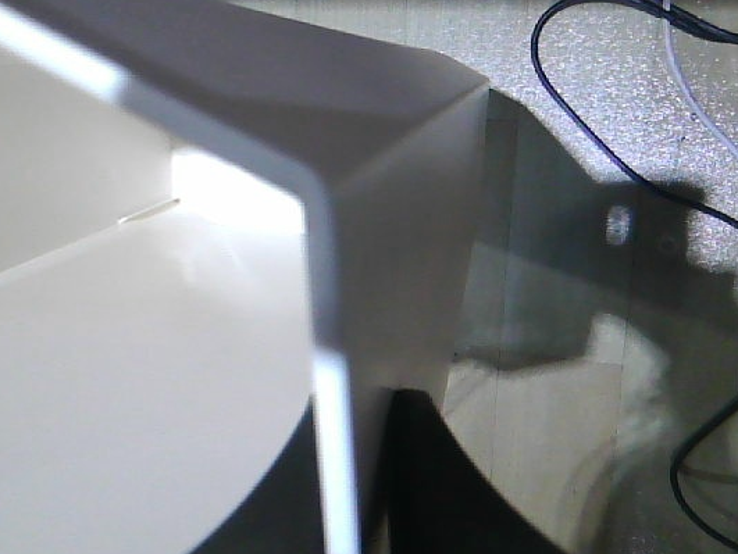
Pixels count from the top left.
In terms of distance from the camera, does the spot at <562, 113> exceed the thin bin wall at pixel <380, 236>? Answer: Yes
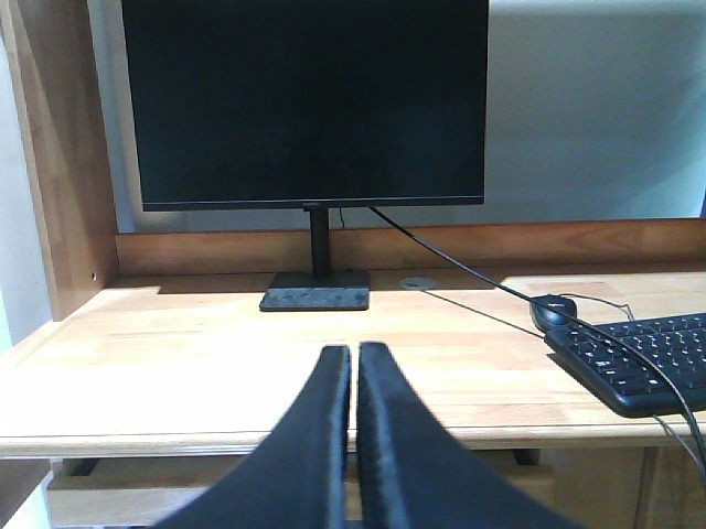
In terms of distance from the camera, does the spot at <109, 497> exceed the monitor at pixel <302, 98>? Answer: No
